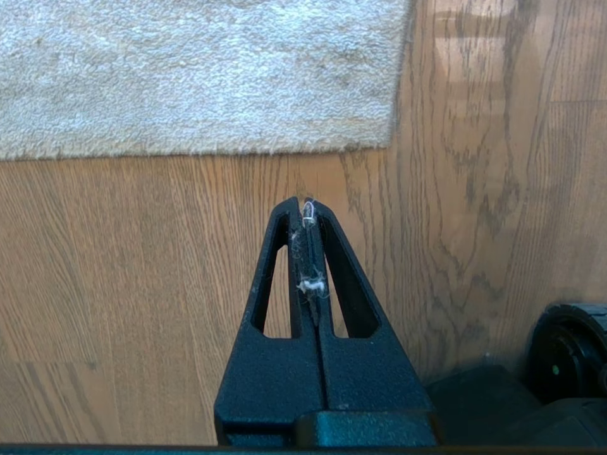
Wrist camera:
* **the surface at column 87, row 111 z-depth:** 393 millimetres.
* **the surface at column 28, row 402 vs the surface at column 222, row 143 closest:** The surface at column 222, row 143.
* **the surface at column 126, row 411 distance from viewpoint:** 567 millimetres.
